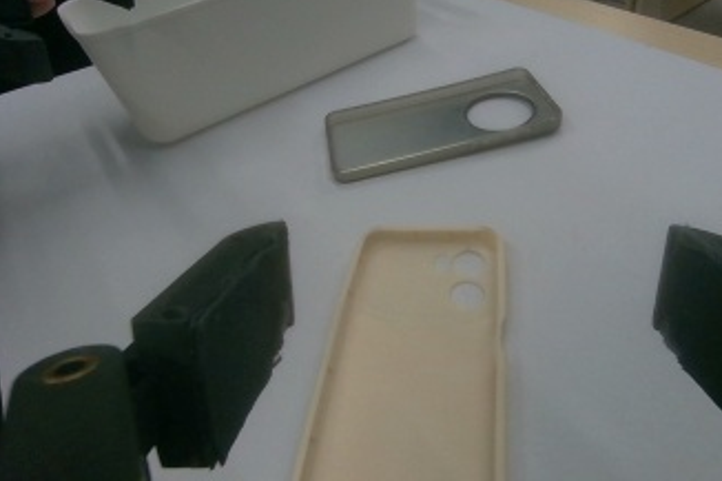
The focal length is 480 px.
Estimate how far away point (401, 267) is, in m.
0.266
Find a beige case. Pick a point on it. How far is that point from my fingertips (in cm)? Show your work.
Where the fingertips would meet: at (467, 243), depth: about 11.2 cm
Beige case: at (408, 406), depth: about 20.9 cm
Ahead = object depth - fingertip depth = 20.9 - 11.2 = 9.7 cm
Right of the fingertips: about -1.8 cm
Down from the fingertips: about 7.7 cm
Total distance = sqrt(ahead^2 + right^2 + down^2) = sqrt(9.7^2 + (-1.8)^2 + 7.7^2) = 12.5 cm
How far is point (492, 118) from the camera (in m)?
0.362
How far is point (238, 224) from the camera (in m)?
0.305
